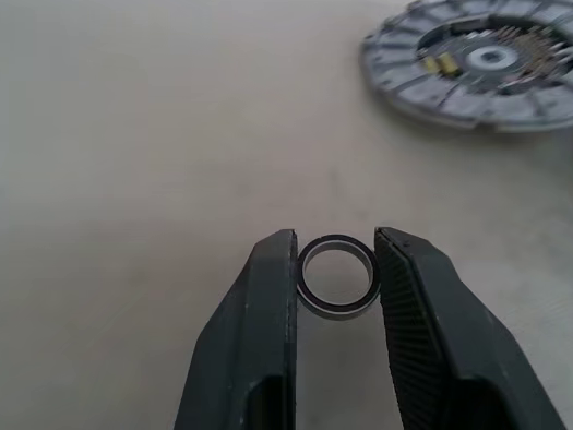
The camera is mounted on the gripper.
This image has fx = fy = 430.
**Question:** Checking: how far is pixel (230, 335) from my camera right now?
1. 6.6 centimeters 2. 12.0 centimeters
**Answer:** 1

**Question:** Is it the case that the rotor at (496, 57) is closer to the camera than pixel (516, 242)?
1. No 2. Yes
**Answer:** 1

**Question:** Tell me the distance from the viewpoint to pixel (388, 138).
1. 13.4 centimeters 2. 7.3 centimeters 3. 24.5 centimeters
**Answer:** 1

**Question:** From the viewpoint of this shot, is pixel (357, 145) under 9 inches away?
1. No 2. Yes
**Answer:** 2

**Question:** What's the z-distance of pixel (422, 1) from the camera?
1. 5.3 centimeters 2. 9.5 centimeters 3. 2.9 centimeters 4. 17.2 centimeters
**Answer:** 4

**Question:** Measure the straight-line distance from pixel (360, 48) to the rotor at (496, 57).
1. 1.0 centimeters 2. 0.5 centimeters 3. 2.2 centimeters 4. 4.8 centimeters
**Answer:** 4

